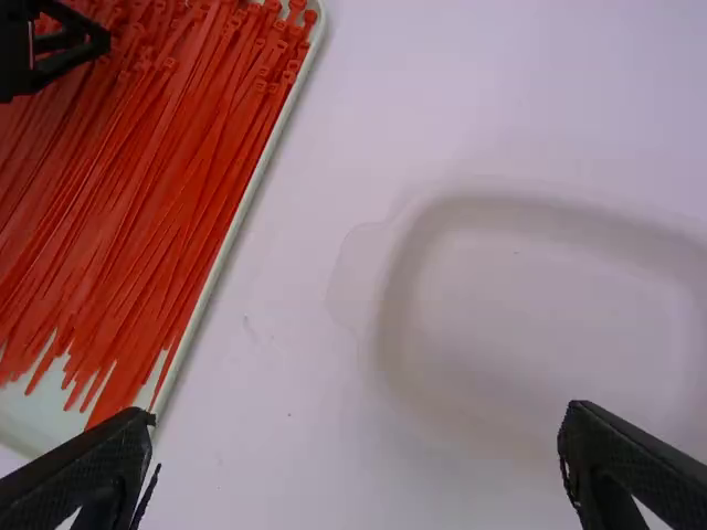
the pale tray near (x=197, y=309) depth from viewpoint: 11.0 inches.
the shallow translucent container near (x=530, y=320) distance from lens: 9.9 inches.
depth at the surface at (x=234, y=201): 11.6 inches.
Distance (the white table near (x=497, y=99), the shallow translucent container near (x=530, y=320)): 5.8 inches.
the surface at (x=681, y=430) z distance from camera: 8.8 inches.
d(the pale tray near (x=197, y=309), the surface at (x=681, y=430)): 11.2 inches.
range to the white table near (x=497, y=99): 11.3 inches.
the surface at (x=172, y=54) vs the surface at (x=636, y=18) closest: The surface at (x=636, y=18).
